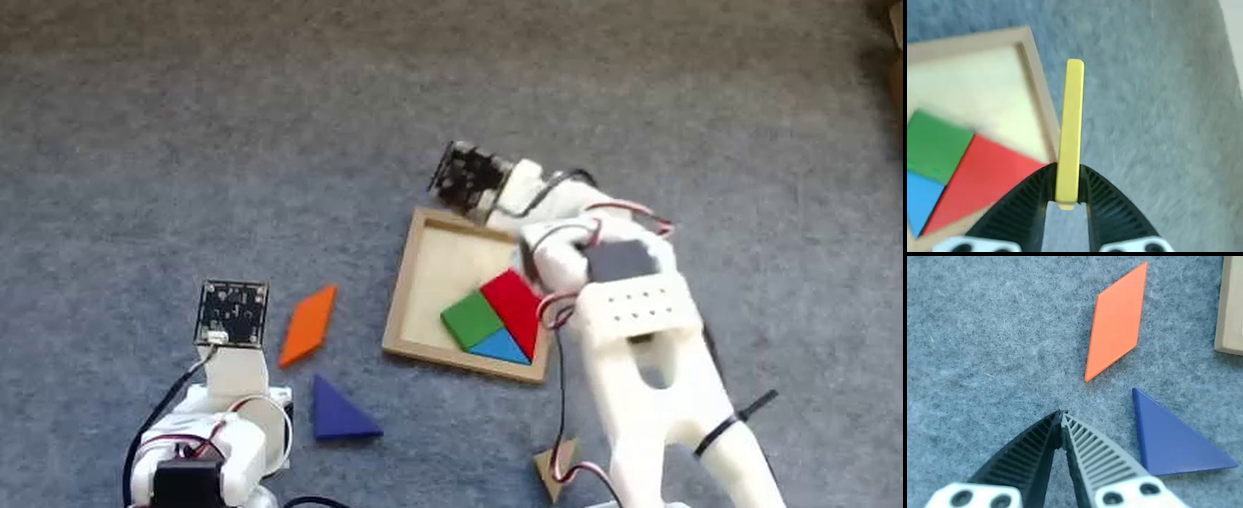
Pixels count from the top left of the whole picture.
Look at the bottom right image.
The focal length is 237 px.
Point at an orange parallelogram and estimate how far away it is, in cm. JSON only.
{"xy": [1117, 322], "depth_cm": 12.6}
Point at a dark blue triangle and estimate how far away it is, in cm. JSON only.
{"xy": [1167, 440], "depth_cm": 12.1}
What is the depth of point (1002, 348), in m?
0.135
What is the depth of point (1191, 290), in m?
0.136
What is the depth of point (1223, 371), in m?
0.132
